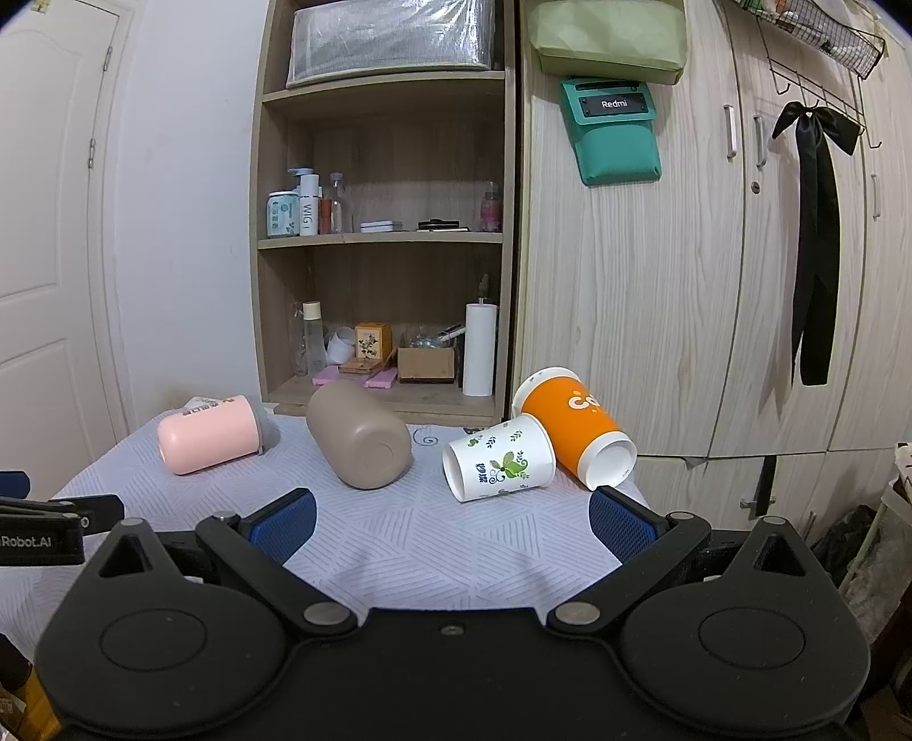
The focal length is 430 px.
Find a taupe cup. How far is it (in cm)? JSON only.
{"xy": [365, 443], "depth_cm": 34.7}
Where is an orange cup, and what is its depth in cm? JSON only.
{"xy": [590, 443], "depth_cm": 36.4}
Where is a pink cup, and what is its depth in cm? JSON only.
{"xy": [223, 431], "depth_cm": 37.4}
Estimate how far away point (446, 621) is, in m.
0.056
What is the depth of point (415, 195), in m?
0.914
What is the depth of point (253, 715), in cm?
3.4
